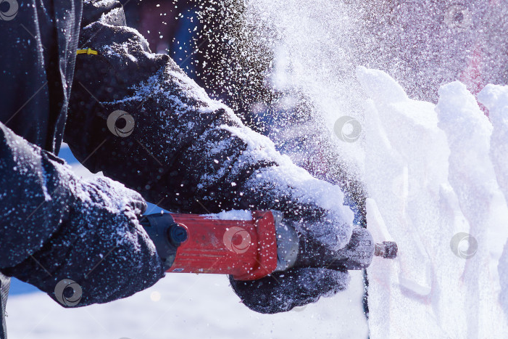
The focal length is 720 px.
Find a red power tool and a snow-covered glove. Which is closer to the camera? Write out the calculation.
Red power tool: at (248, 245), depth ≈ 94.4 cm
Snow-covered glove: at (96, 247), depth ≈ 79.8 cm
Comparison: 79.8 < 94.4
Closer to the camera: snow-covered glove
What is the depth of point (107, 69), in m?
1.092
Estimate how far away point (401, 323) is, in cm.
110.2
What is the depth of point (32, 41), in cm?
85.1
